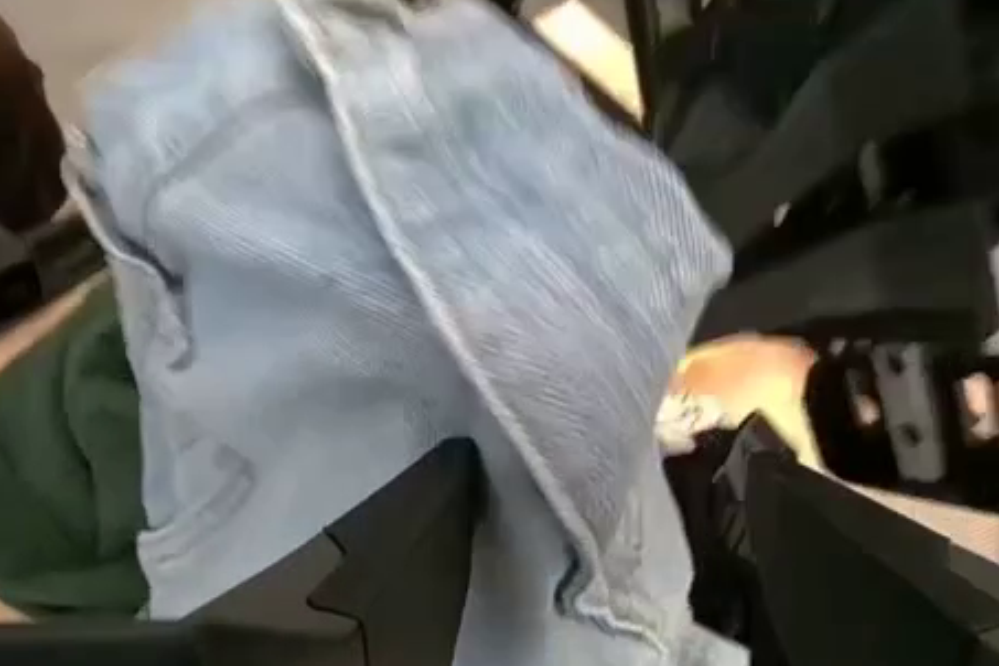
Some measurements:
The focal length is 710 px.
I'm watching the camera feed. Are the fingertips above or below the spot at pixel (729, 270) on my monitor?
The fingertips appear below the spot at pixel (729, 270) in the shot.
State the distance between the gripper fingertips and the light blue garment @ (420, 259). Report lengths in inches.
I'd put it at 1.7 inches.
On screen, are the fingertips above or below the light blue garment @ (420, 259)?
The fingertips appear below the light blue garment @ (420, 259) in the picture.
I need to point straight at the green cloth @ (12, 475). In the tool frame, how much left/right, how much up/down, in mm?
It's 256 millimeters left and 108 millimeters down in the gripper's frame.
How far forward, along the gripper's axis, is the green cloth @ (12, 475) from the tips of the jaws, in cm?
18.6 centimeters from the fingertips.
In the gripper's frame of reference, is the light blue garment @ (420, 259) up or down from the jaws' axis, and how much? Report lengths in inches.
Move 1.3 inches up.
